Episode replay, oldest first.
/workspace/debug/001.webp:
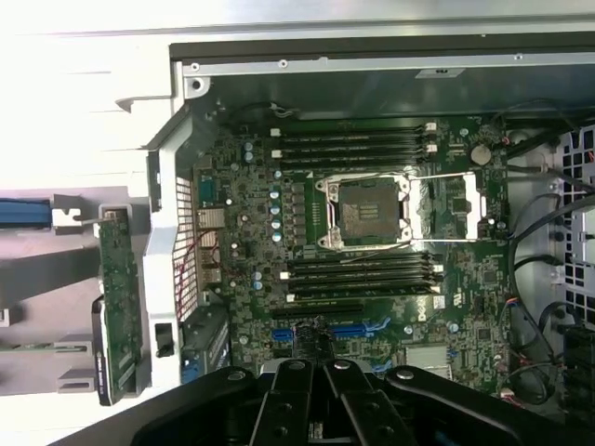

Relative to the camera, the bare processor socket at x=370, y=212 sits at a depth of thirty-six centimetres.
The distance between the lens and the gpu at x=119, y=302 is thirty-one centimetres.
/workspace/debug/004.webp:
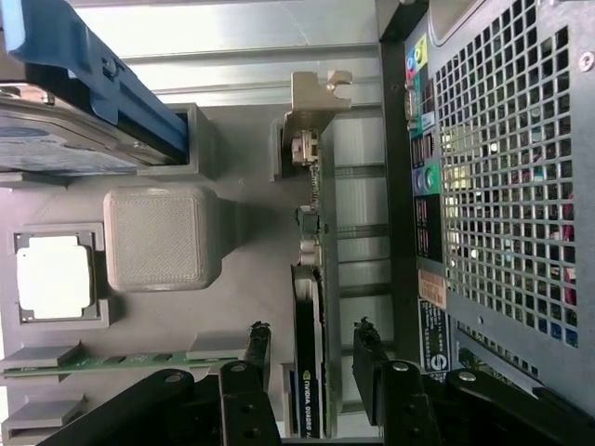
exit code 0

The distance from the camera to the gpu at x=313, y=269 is seventeen centimetres.
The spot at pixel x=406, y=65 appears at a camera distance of twenty-two centimetres.
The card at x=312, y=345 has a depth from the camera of sixteen centimetres.
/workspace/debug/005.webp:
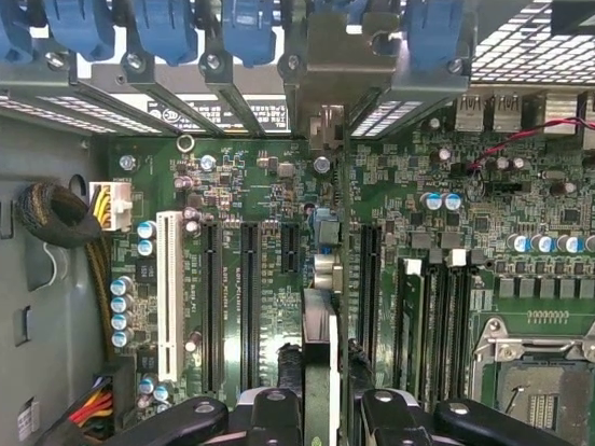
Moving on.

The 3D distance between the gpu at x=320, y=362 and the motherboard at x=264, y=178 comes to eleven centimetres.
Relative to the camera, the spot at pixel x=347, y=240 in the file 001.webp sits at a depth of thirty-six centimetres.
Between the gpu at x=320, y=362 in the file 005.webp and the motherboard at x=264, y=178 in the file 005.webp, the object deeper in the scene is the motherboard.
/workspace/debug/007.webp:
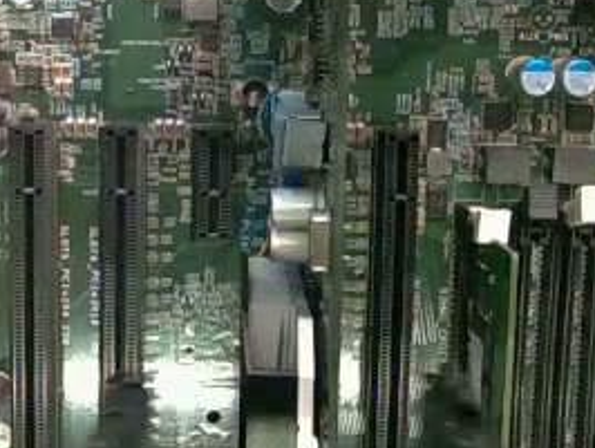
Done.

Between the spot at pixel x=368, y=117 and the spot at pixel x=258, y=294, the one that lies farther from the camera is the spot at pixel x=368, y=117.
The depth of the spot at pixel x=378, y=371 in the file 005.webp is twenty-two centimetres.
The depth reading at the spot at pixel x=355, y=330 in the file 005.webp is twenty-two centimetres.
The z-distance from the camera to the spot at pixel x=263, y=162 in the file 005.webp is twenty-two centimetres.
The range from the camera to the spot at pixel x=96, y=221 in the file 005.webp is eighteen centimetres.
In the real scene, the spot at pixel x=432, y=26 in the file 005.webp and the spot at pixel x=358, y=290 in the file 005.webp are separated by fifteen centimetres, point to point.
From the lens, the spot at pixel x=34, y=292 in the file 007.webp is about twenty centimetres away.
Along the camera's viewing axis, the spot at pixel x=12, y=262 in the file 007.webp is twenty centimetres out.
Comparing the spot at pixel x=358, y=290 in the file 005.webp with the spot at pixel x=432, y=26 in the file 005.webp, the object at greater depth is the spot at pixel x=358, y=290 in the file 005.webp.
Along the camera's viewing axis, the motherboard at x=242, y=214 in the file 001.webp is thirty-six centimetres out.
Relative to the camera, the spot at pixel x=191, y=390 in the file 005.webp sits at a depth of twenty-two centimetres.
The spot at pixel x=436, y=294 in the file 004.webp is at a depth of twenty centimetres.
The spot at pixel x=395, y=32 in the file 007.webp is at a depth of twenty centimetres.
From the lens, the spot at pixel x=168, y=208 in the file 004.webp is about ten centimetres away.
